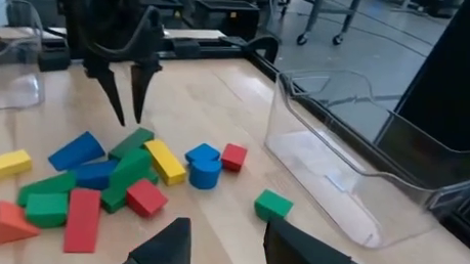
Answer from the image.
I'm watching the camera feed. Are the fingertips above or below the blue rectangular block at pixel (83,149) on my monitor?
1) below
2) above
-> 1)
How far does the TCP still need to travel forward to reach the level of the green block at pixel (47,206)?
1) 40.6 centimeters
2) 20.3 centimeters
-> 2)
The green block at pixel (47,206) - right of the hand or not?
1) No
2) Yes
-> 1)
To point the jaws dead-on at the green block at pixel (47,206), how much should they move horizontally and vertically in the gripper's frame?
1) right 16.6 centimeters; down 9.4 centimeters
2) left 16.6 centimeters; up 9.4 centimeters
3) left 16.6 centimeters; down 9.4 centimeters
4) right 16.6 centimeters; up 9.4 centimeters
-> 3)
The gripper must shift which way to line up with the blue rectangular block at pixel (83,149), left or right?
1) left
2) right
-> 1)
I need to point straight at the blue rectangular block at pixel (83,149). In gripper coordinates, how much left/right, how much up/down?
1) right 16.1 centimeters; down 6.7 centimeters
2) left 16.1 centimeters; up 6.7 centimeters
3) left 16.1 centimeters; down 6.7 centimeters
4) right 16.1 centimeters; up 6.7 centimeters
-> 3)
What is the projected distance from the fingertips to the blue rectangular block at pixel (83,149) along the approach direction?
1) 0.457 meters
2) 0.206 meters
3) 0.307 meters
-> 3)
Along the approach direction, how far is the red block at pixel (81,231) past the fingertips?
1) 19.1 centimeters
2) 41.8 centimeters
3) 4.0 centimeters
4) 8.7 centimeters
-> 1)
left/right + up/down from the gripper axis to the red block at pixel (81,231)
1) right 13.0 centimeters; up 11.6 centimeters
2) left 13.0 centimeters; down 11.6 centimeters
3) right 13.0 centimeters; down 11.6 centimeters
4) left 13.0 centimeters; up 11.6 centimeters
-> 2)
